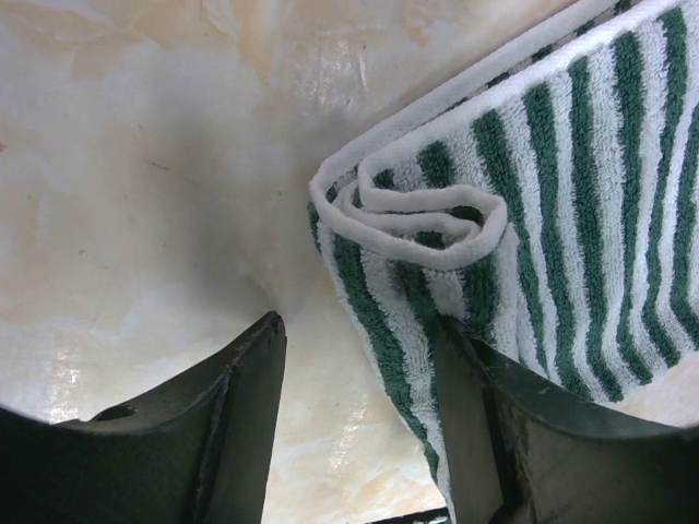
Operator: How far away does point (119, 67) sit from the point where this was shot?
Robot: 4 inches.
Operator: How far from point (119, 67) is point (411, 54)?
Robot: 3 inches.
Operator: is point (651, 129) behind point (44, 194) depth-wise
Robot: Yep.
Operator: Point (623, 198) — depth?
Robot: 7 inches.
Operator: Range to point (380, 170)?
Robot: 5 inches.
Operator: Looking at this photo, what's the depth of point (411, 54)?
Robot: 5 inches.
Operator: What's the depth to point (458, 312)?
Robot: 6 inches.
